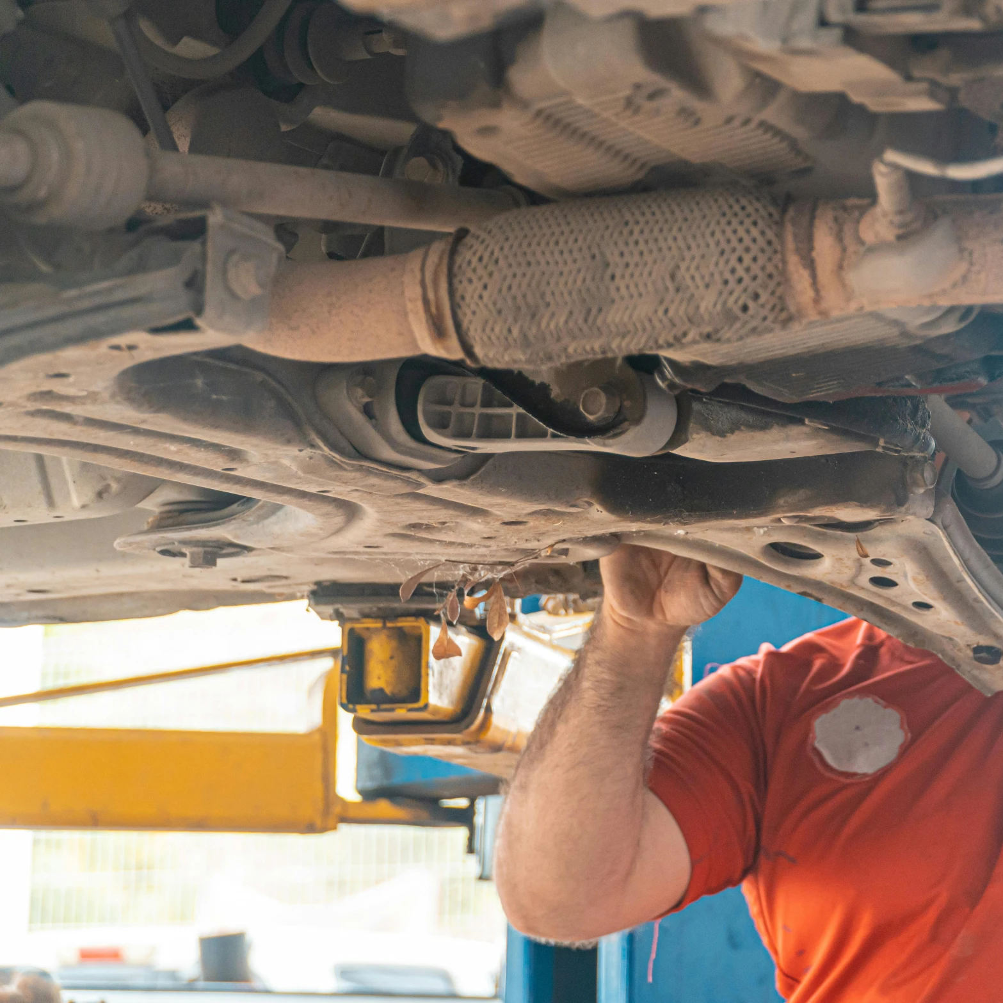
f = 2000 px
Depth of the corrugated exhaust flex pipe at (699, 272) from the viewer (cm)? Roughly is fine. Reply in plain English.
From the viewpoint of this photo, the corrugated exhaust flex pipe at (699, 272) is 99 centimetres away.
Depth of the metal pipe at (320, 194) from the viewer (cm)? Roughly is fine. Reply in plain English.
From the viewpoint of this photo, the metal pipe at (320, 194) is 104 centimetres away.
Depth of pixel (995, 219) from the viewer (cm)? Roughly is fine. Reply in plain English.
From the viewpoint of this photo, pixel (995, 219) is 98 centimetres away.
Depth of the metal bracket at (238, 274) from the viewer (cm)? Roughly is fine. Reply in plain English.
From the viewpoint of this photo, the metal bracket at (238, 274) is 98 centimetres away.
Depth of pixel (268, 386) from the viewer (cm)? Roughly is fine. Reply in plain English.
From the viewpoint of this photo, pixel (268, 386) is 115 centimetres away.
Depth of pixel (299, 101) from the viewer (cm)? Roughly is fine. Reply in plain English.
From the viewpoint of this photo, pixel (299, 101) is 123 centimetres away.
